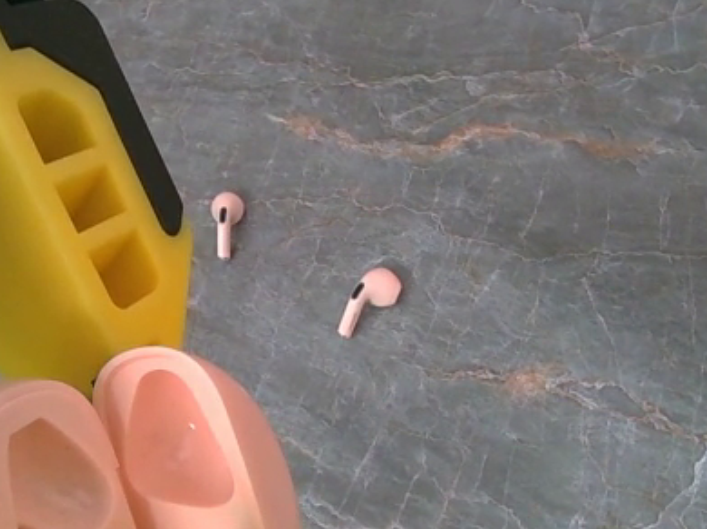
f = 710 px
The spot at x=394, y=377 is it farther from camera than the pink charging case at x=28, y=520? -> yep
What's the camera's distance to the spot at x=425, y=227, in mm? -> Its depth is about 307 mm.
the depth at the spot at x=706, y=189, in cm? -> I'd say 27.6 cm.
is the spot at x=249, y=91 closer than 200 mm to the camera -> nope
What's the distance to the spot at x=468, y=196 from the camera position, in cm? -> Close to 30.6 cm.
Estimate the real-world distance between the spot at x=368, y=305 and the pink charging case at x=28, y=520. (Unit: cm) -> approx 22.7 cm
